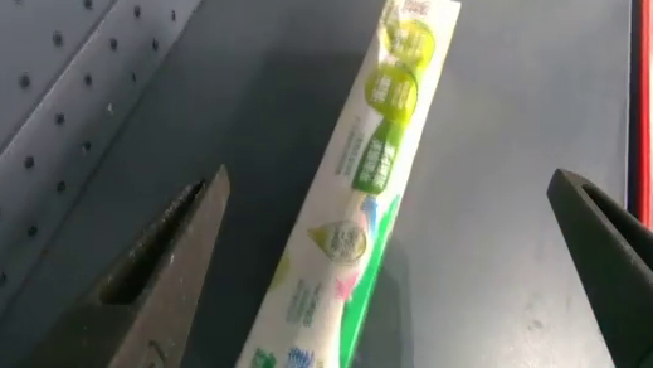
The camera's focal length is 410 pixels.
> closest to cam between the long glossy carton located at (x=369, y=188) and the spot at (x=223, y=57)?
long glossy carton located at (x=369, y=188)
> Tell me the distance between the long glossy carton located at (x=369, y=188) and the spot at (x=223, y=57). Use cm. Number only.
15.2
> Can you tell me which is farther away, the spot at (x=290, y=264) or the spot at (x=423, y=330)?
spot at (x=423, y=330)
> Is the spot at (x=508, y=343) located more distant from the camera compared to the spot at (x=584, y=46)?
No
